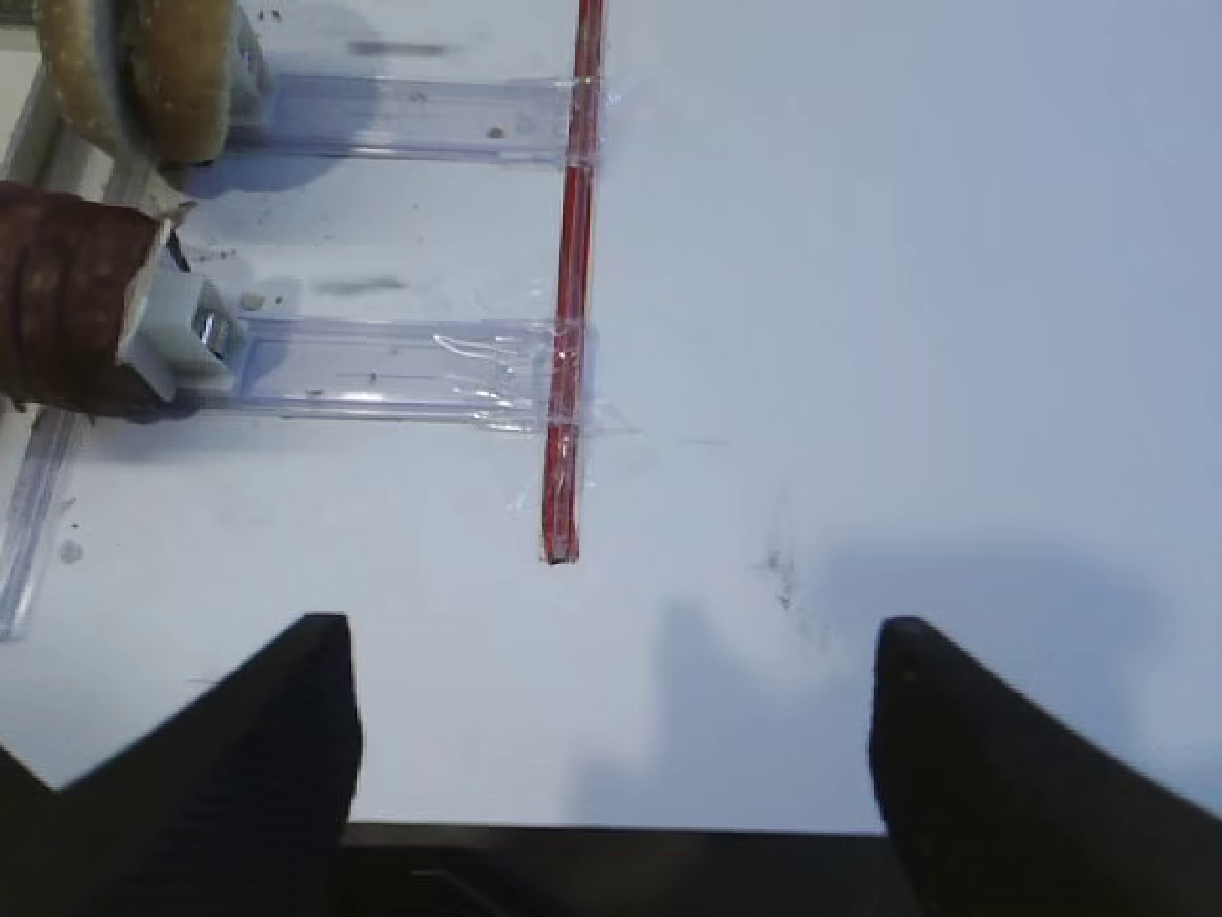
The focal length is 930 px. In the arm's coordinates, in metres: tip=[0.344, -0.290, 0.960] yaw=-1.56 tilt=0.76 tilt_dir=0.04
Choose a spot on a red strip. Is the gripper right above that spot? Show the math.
Red strip: pixel (562, 467)
Where the gripper would land: (622, 755)
Offset right in the image ≈ -0.020 m
Offset up in the image ≈ 0.089 m
Image right, in the arm's axes = (cos(yaw), sin(yaw)) = (cos(-1.56), sin(-1.56)) = (0.011, -1.000)
Image up, in the arm's axes = (-sin(yaw), cos(yaw)) = (1.000, 0.011)
Move = offset right × image right + offset up × image up = -0.020 × (0.011, -1.000) + 0.089 × (1.000, 0.011) = (0.089, 0.021) m
Goal = tip + move = (0.344, -0.290) + (0.089, 0.021) = (0.433, -0.269) m
Length of the move = √(0.089² + 0.021²) = 0.091 m
Lined up (within 0.02 m)? 0.091 ≥ 0.02, so no
